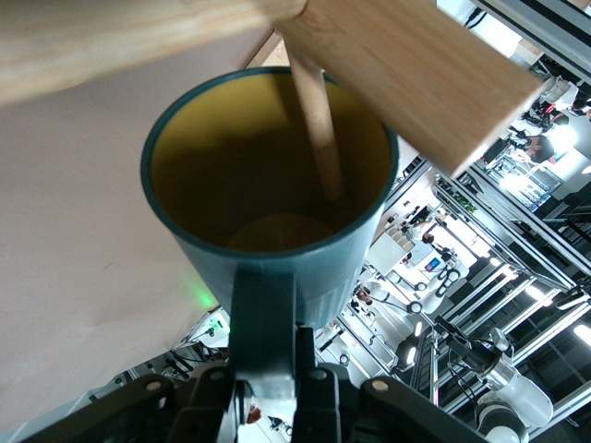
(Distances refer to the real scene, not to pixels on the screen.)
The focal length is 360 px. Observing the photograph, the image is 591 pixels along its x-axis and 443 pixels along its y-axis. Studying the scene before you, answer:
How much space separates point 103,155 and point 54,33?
1.145 feet

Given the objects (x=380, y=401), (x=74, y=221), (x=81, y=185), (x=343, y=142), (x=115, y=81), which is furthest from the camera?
(x=74, y=221)

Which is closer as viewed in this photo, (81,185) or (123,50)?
(123,50)

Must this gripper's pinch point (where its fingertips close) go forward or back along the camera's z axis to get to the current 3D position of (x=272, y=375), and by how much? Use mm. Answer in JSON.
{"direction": "back", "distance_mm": 70}

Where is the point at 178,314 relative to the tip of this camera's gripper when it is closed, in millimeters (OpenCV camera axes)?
(-315, 179, 805)

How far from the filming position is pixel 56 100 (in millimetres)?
307

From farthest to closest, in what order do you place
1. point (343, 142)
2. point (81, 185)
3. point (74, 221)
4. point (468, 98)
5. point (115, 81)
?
point (74, 221) → point (81, 185) → point (115, 81) → point (343, 142) → point (468, 98)

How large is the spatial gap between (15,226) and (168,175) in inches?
14.12

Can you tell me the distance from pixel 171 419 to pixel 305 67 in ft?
0.371

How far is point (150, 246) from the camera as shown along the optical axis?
23.70 inches

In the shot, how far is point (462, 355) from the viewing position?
37.30 inches

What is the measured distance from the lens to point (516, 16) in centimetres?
46.6

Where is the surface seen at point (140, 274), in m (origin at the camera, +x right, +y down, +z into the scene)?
(-0.286, 0.089, 0.648)

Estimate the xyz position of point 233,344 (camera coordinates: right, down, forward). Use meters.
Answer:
(-0.018, 0.033, 0.097)

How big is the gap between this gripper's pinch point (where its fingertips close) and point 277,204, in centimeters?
7.4

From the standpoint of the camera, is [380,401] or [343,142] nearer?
[380,401]

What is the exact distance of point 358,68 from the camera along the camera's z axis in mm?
86

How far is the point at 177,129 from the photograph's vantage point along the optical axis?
0.124 meters

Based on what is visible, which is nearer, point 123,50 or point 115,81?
point 123,50

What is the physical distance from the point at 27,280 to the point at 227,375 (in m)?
0.464

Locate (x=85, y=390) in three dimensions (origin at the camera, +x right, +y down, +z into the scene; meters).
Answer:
(-0.534, 0.415, 0.889)

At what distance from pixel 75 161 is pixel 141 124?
0.079 meters

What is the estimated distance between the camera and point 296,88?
0.381 ft

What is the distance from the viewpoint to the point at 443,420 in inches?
3.72

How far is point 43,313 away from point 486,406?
1.053m

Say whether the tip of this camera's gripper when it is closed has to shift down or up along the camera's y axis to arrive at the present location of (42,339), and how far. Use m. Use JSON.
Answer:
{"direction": "down", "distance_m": 0.122}

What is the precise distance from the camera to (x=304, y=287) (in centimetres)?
11.3
